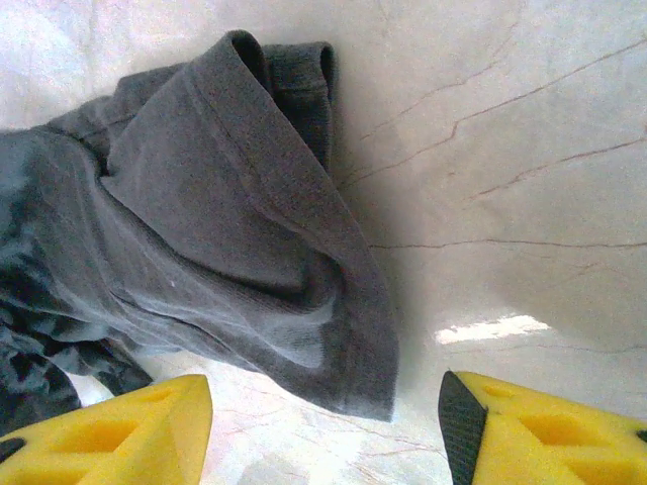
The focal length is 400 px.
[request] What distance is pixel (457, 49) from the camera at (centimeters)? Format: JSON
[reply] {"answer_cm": 8.3}
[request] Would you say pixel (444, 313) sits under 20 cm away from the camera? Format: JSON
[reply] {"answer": true}
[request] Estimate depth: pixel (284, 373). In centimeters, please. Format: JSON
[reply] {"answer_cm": 14.9}
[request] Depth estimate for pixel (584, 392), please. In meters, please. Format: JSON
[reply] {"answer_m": 0.098}
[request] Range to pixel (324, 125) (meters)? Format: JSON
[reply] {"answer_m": 0.102}
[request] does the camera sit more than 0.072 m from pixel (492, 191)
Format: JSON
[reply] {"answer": true}
